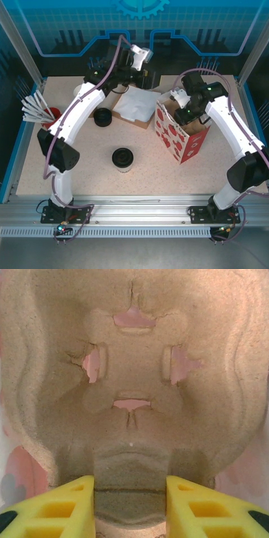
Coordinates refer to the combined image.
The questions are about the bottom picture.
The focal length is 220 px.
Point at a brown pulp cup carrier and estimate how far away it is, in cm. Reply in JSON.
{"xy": [132, 381], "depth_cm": 11.8}
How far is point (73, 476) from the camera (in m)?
0.097
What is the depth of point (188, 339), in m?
0.109
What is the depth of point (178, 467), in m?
0.096
